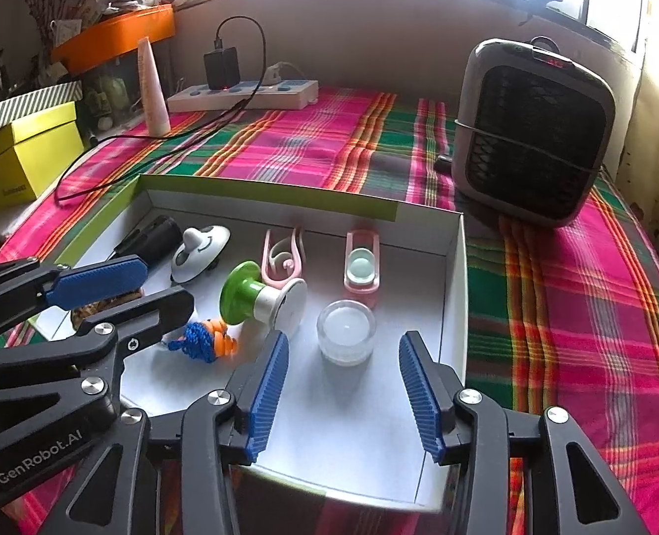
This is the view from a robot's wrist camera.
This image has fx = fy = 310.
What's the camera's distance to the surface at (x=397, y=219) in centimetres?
16.9 centimeters
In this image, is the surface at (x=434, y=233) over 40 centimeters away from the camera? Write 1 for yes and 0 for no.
0
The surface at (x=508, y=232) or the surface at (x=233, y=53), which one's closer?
the surface at (x=508, y=232)
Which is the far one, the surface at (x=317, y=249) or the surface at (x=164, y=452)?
the surface at (x=317, y=249)
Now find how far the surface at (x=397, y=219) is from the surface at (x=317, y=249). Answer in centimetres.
5.2 centimeters
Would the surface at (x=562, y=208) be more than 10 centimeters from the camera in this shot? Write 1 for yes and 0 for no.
1
